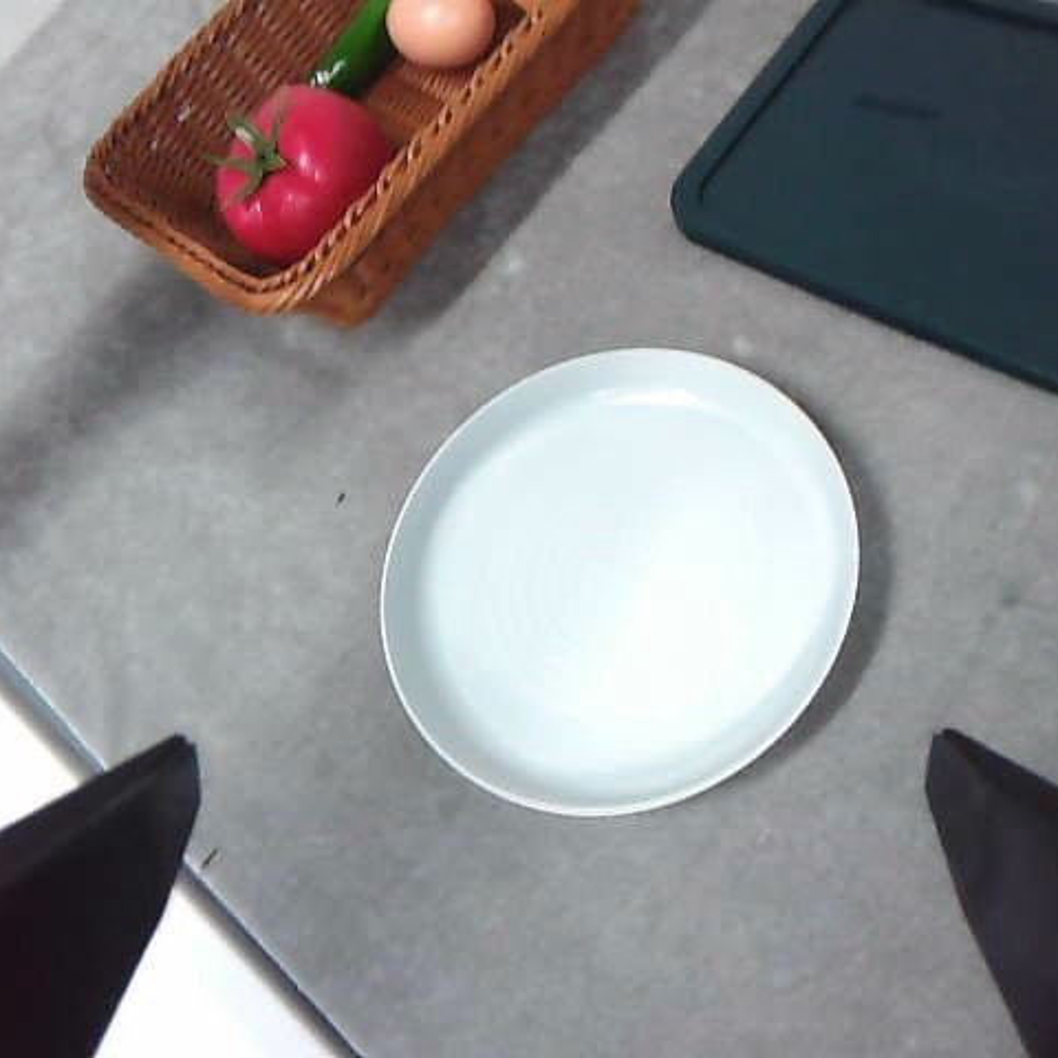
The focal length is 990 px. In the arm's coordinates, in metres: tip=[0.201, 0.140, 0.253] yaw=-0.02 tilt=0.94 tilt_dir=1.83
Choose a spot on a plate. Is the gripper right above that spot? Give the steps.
Plate: pixel (620, 571)
Going straight down, the gripper lands at: (819, 966)
Gap right in the image ≈ -0.057 m
Gap up in the image ≈ 0.139 m
Image right, in the arm's axes = (cos(yaw), sin(yaw)) = (cos(-0.02), sin(-0.02)) = (1.000, -0.020)
Image up, in the arm's axes = (-sin(yaw), cos(yaw)) = (0.020, 1.000)
Move = gap right × image right + gap up × image up = -0.057 × (1.000, -0.020) + 0.139 × (0.020, 1.000) = (-0.054, 0.140) m
New position = tip + move = (0.201, 0.140) + (-0.054, 0.140) = (0.147, 0.280) m
Distance to move = √((-0.054)² + 0.140²) = 0.150 m
Lined up (within 0.02 m)? 0.150 ≥ 0.02, so no
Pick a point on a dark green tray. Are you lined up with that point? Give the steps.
Dark green tray: pixel (1012, 177)
Going straight down, the gripper lands at: (819, 966)
Gap right in the image ≈ 0.111 m
Gap up in the image ≈ 0.284 m
Image right, in the arm's axes = (cos(yaw), sin(yaw)) = (cos(-0.02), sin(-0.02)) = (1.000, -0.020)
Image up, in the arm's axes = (-sin(yaw), cos(yaw)) = (0.020, 1.000)
Move = gap right × image right + gap up × image up = 0.111 × (1.000, -0.020) + 0.284 × (0.020, 1.000) = (0.117, 0.282) m
New position = tip + move = (0.201, 0.140) + (0.117, 0.282) = (0.318, 0.422) m
Distance to move = √(0.117² + 0.282²) = 0.305 m
Lined up (within 0.02 m)? 0.305 ≥ 0.02, so no
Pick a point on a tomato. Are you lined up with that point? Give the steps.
Tomato: pixel (311, 148)
Going straight down, the gripper lands at: (819, 966)
Gap right in the image ≈ -0.175 m
Gap up in the image ≈ 0.336 m
Image right, in the arm's axes = (cos(yaw), sin(yaw)) = (cos(-0.02), sin(-0.02)) = (1.000, -0.020)
Image up, in the arm's axes = (-sin(yaw), cos(yaw)) = (0.020, 1.000)
Move = gap right × image right + gap up × image up = -0.175 × (1.000, -0.020) + 0.336 × (0.020, 1.000) = (-0.168, 0.340) m
New position = tip + move = (0.201, 0.140) + (-0.168, 0.340) = (0.033, 0.480) m
Distance to move = √((-0.168)² + 0.340²) = 0.379 m
Lined up (within 0.02 m)? 0.379 ≥ 0.02, so no
